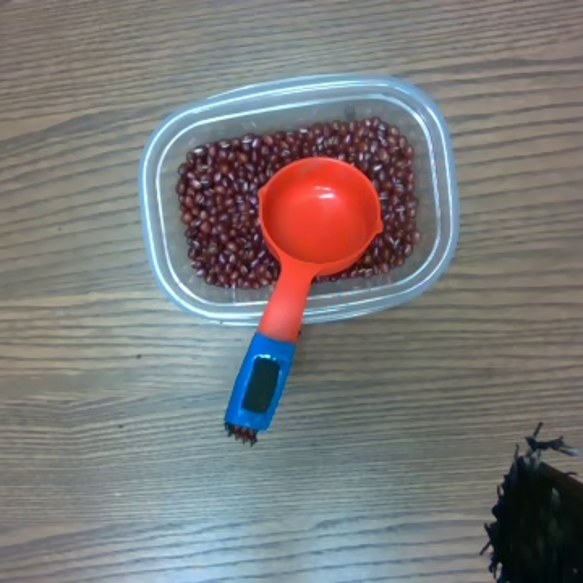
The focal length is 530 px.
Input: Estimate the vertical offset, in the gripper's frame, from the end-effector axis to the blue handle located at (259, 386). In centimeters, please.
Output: 7.8 cm down
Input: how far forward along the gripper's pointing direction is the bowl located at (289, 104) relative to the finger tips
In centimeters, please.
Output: 21.1 cm
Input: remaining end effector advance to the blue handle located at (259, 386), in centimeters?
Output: 14.2 cm
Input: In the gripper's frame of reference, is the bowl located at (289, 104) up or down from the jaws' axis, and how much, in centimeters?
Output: 4.6 cm up
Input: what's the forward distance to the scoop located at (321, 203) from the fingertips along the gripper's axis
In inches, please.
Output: 8.2 in
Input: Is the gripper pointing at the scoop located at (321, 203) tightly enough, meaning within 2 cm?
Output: No
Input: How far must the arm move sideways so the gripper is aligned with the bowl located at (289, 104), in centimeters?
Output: 1.9 cm to the right
